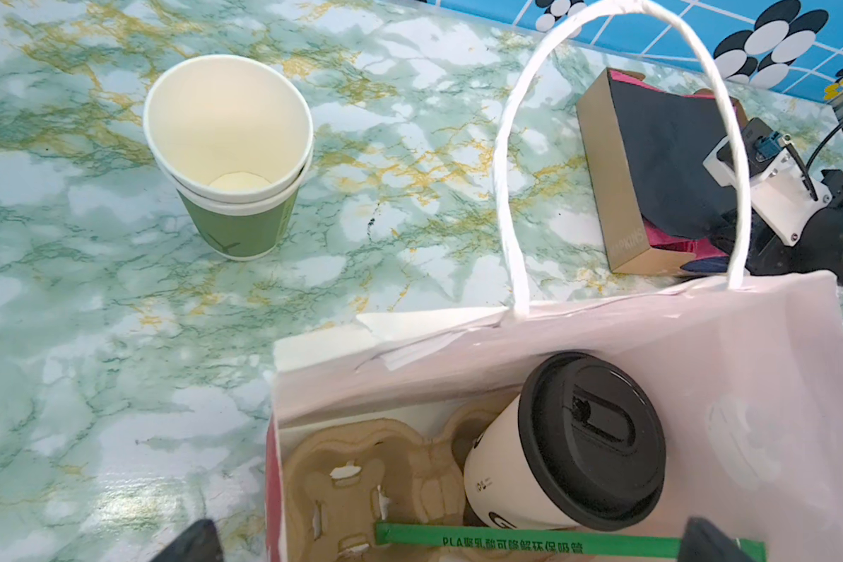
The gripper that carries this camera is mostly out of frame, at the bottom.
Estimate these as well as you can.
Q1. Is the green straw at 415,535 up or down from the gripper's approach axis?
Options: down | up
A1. down

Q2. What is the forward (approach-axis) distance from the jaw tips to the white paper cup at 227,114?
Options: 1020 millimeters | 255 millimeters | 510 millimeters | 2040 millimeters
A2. 255 millimeters

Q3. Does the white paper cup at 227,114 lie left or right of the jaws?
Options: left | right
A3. left

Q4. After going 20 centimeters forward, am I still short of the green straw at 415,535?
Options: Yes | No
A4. No

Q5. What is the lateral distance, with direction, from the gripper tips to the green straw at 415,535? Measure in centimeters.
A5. 1.5 centimeters to the left

